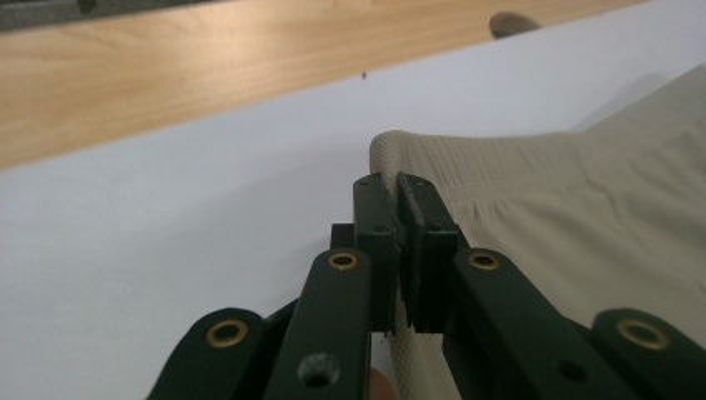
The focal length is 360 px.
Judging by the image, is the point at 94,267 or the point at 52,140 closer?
the point at 94,267

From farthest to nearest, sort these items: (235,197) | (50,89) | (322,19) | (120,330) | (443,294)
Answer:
(322,19)
(50,89)
(235,197)
(120,330)
(443,294)

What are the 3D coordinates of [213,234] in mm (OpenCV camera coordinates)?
(-54, 13, 141)

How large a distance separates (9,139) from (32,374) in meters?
0.113

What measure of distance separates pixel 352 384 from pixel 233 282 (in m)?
0.098

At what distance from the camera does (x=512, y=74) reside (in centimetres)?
21.6

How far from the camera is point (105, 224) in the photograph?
136 mm

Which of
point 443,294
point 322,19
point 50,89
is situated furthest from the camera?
point 322,19

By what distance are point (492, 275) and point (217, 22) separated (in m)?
0.226

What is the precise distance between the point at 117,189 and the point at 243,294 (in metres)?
0.067

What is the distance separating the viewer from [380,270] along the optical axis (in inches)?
3.25

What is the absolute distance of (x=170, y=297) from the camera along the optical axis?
0.128m

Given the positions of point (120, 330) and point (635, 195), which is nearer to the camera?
point (120, 330)

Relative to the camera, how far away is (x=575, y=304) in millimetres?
150

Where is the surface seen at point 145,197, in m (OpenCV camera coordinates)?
(-0.083, -0.001, 0.143)

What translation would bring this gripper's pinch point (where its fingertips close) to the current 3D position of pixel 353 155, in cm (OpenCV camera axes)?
(-0.9, -2.3, 5.8)

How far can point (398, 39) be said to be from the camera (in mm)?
244

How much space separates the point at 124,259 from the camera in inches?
5.16

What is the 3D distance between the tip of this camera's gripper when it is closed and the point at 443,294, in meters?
0.037

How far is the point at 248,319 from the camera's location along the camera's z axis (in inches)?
2.42

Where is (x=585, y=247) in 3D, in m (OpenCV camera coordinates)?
(0.107, 0.022, 0.166)

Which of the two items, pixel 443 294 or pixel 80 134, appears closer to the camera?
pixel 443 294

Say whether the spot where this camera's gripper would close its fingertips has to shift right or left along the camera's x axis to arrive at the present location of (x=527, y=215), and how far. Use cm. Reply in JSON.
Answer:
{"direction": "right", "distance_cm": 7.2}

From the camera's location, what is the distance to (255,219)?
0.482 feet

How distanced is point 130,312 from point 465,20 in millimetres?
274

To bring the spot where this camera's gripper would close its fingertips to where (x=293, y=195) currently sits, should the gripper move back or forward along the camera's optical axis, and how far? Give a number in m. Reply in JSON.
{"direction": "forward", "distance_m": 0.043}

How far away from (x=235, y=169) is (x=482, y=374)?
0.126 meters
